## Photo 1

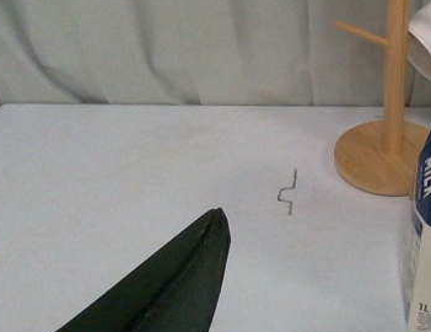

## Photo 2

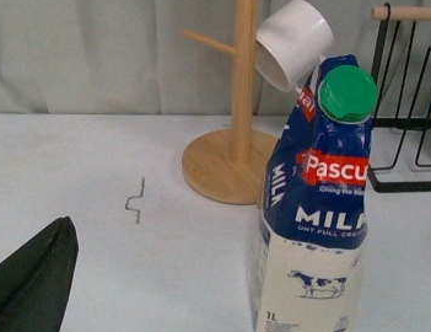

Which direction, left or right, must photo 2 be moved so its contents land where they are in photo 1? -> right
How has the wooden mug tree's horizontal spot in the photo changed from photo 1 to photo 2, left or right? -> left
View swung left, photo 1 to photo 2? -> no
